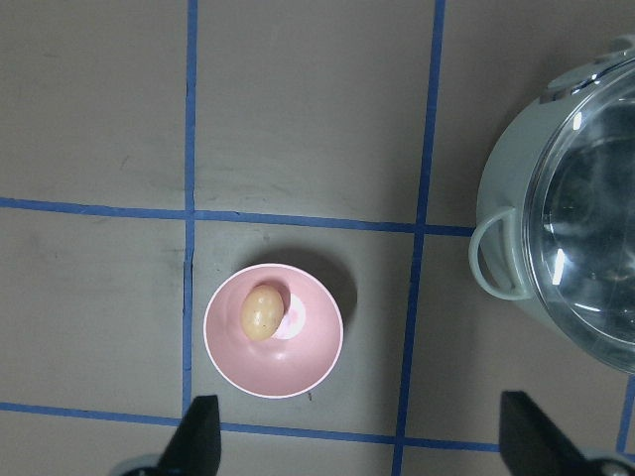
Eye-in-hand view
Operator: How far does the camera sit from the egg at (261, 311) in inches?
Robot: ~17.8 inches
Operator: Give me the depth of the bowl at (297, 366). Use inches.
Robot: ~18.5 inches
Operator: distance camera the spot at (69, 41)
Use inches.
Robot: ~18.2 inches
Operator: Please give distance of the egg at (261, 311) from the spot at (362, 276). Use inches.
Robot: ~4.4 inches
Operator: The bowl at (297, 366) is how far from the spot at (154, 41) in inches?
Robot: ~14.1 inches
